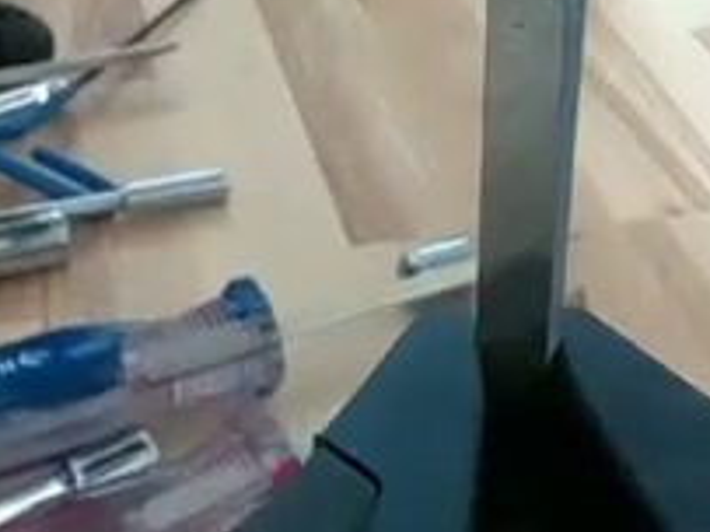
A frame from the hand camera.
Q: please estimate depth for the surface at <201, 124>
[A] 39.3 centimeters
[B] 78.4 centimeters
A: A
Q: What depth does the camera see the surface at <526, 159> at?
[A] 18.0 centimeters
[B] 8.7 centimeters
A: B
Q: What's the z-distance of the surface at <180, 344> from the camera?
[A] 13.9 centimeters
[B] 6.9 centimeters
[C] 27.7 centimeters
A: C
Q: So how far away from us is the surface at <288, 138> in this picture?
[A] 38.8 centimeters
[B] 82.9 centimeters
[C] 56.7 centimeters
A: A
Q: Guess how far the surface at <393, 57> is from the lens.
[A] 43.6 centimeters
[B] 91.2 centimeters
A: A
